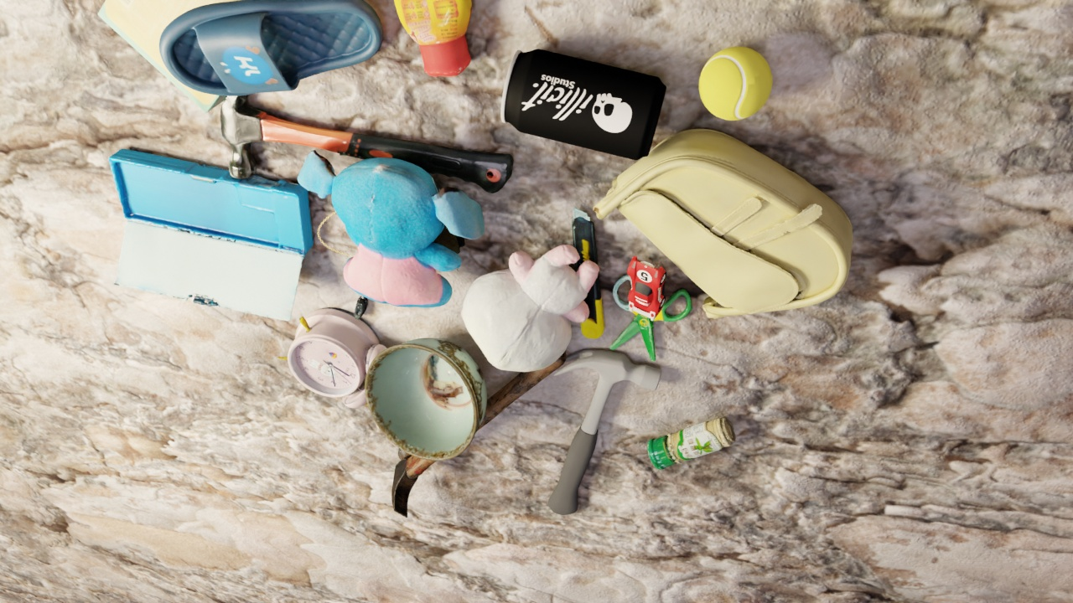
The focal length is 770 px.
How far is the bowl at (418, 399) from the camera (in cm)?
97.9
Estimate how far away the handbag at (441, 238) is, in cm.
90.5
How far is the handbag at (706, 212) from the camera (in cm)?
78.1
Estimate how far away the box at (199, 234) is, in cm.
95.0
